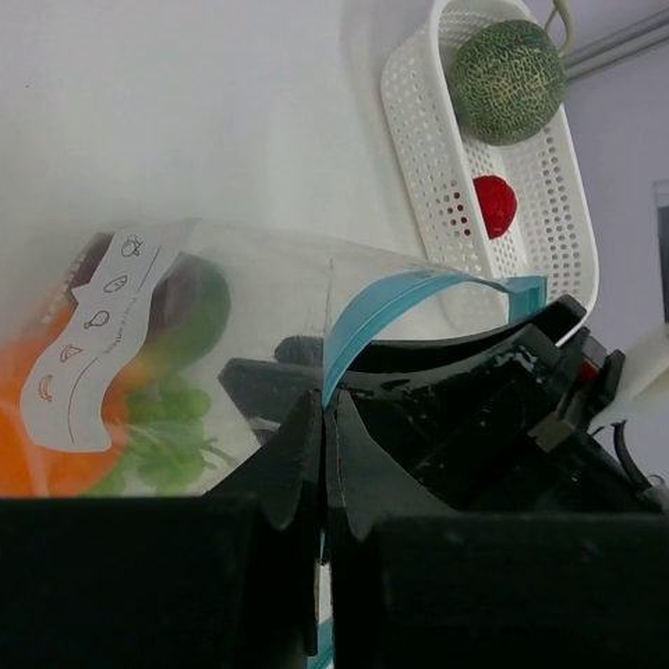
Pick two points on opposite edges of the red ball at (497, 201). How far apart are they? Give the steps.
True size ≈ 5.9 cm
Opposite edges: (490, 176), (506, 230)
Apparent size = √((506 − 490)² + (230 − 176)²) = 56 px
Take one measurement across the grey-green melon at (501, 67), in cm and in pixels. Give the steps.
True size ≈ 11.5 cm
Opposite edges: (488, 27), (525, 138)
Apparent size = √((525 − 488)² + (138 − 27)²) = 117 px
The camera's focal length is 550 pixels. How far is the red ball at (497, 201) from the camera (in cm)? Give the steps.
Depth = focal length × true size / apparent size = 550 × 5.9 / 56 = 57.9 cm
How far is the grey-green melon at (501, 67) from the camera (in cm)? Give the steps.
Depth = focal length × true size / apparent size = 550 × 11.5 / 117 = 54.1 cm
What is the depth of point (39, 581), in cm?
3.2
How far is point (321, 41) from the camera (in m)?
0.489
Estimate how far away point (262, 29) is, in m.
0.445
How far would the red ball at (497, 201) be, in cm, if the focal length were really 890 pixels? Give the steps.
Depth = focal length × true size / apparent size = 890 × 5.9 / 56 = 93.8 cm
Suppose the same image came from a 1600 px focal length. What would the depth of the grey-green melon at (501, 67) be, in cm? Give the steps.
Depth = focal length × true size / apparent size = 1600 × 11.5 / 117 = 157.3 cm
